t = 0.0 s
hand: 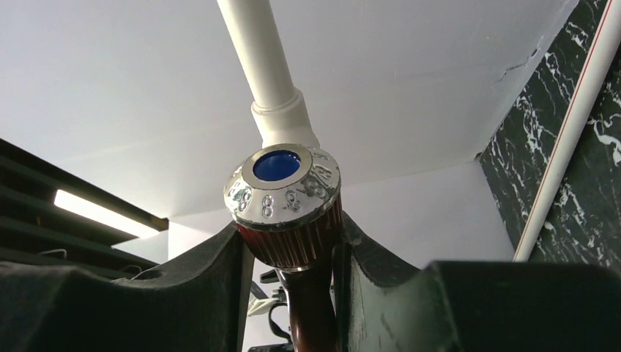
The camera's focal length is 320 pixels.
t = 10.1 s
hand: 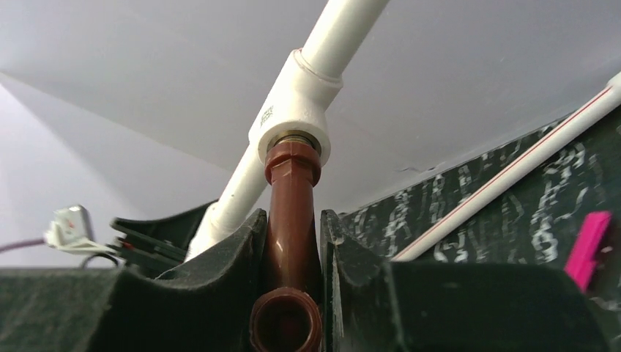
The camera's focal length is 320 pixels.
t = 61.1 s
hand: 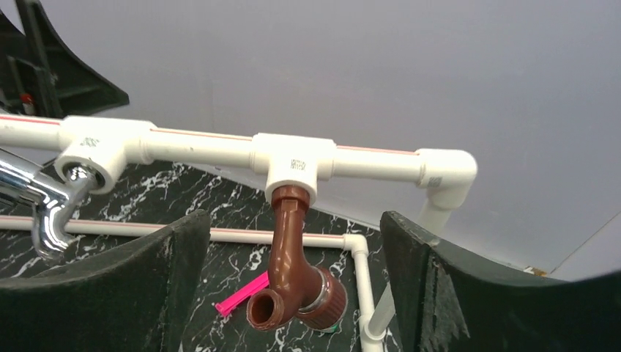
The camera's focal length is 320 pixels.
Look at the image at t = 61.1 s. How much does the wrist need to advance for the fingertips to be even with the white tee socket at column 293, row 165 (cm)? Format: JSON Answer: {"answer_cm": 7}
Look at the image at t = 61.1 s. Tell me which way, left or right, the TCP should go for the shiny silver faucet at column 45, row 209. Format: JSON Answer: {"answer": "left"}
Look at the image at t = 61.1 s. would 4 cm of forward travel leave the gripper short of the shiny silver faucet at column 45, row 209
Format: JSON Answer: {"answer": false}
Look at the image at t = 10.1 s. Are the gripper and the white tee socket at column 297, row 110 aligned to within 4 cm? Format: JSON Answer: {"answer": true}
